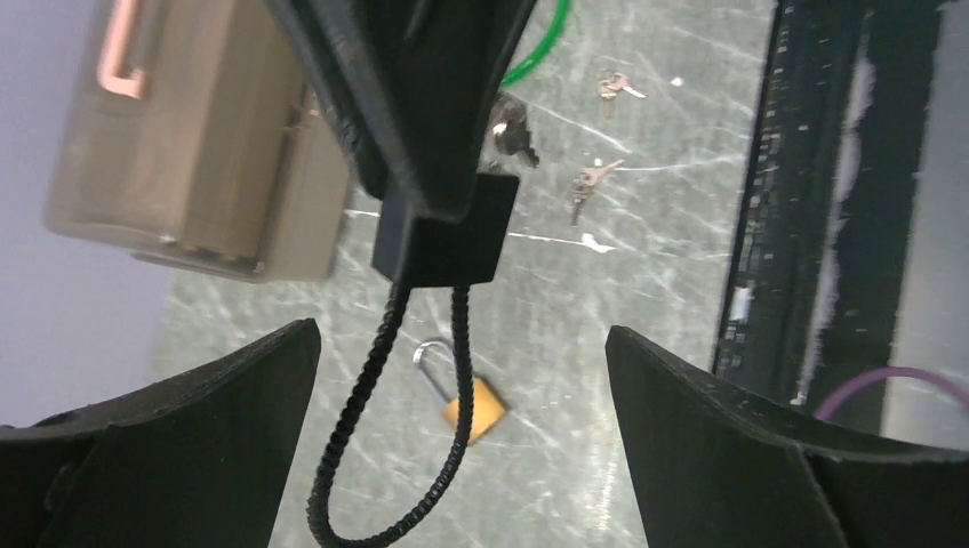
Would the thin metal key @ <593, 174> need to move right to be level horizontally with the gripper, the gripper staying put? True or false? False.
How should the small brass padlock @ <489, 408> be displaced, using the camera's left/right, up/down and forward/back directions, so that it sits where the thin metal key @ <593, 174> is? Right 0.105 m, up 0.233 m, forward 0.011 m.
